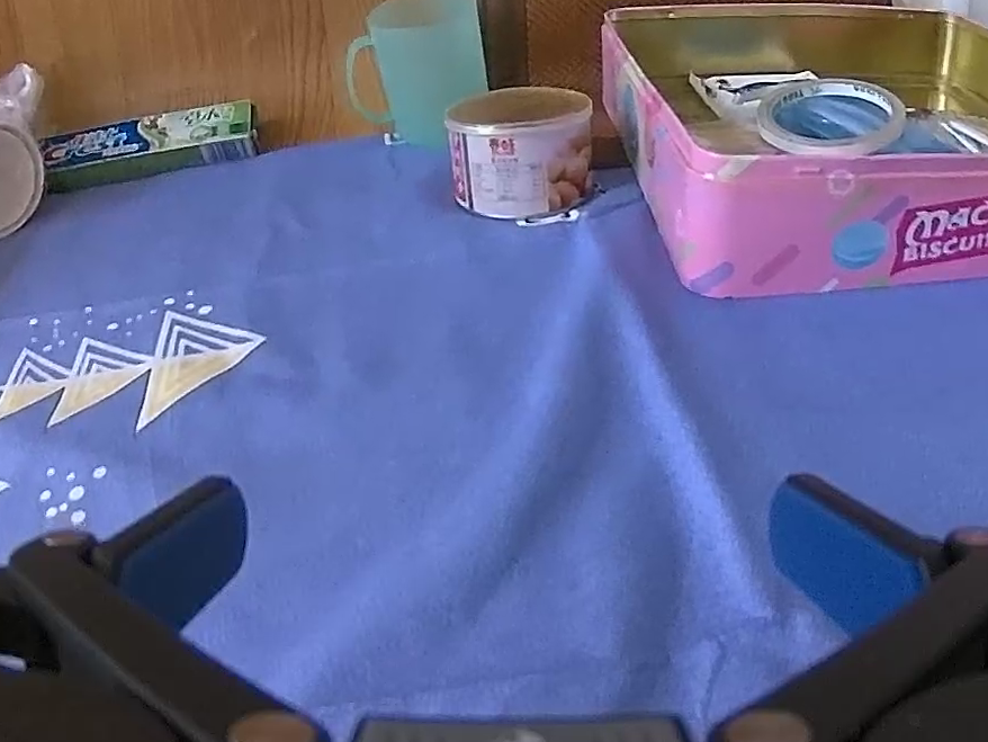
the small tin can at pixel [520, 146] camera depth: 44.8 centimetres.
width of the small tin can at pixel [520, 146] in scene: 7.8 centimetres.
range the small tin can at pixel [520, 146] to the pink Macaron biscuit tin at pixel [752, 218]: 14.3 centimetres.
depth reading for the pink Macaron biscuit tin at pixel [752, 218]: 35.8 centimetres.
